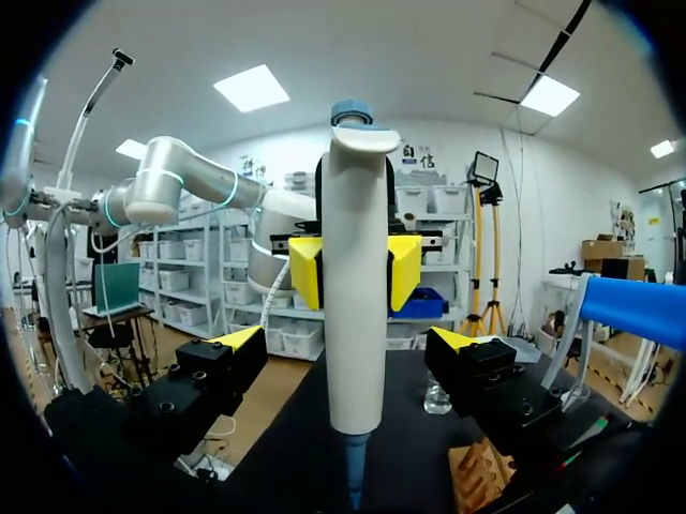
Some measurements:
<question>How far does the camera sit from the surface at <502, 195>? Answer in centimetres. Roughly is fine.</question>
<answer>160 cm</answer>
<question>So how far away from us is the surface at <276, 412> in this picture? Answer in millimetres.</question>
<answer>1173 mm</answer>
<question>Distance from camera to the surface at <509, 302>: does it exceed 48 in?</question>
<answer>Yes</answer>
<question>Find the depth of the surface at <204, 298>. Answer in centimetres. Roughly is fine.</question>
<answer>217 cm</answer>
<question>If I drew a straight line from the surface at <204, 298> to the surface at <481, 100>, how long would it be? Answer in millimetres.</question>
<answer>3743 mm</answer>
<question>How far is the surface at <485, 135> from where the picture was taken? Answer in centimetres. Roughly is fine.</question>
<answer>211 cm</answer>
